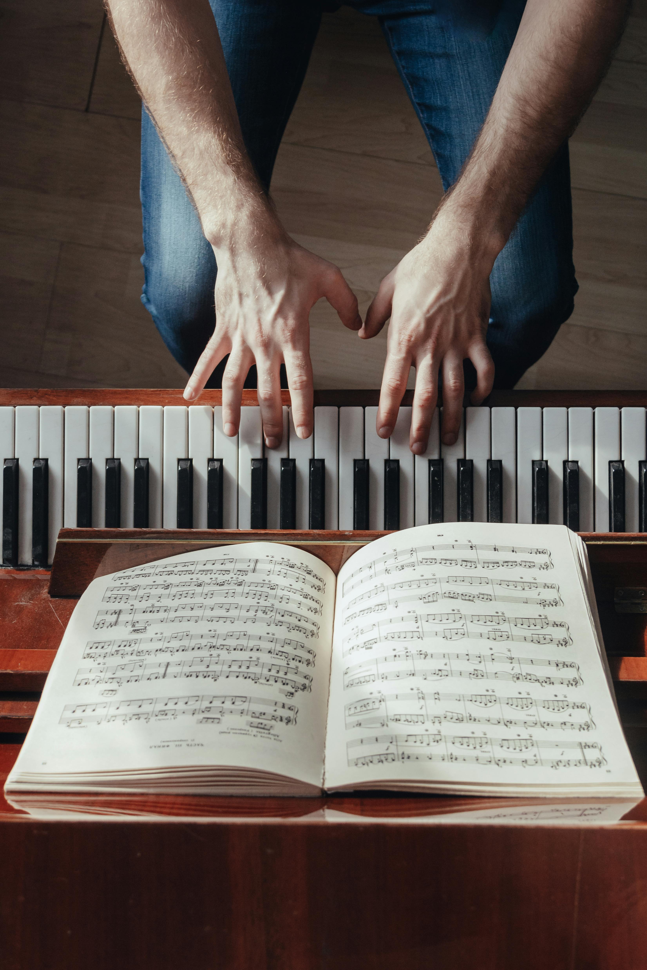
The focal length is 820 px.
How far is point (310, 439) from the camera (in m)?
0.76
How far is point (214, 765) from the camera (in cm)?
50.7
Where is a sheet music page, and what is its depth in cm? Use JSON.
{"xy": [193, 667], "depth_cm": 56.2}
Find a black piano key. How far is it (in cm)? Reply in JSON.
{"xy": [40, 511], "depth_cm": 76.0}
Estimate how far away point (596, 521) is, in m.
0.75
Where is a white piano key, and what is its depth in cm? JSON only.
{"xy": [25, 472], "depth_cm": 76.6}
